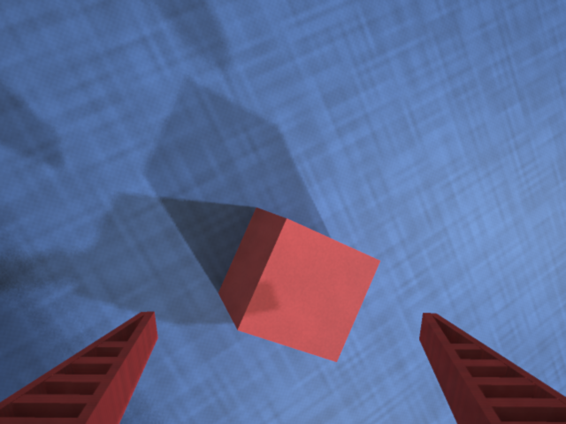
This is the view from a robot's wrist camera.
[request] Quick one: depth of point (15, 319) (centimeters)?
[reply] Roughly 13 centimeters
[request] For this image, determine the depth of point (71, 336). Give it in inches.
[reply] Roughly 5 inches
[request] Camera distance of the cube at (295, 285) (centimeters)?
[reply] Roughly 12 centimeters
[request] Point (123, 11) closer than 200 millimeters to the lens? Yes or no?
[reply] Yes
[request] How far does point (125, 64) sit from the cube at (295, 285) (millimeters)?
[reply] Roughly 95 millimeters
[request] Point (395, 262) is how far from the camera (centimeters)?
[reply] Roughly 18 centimeters
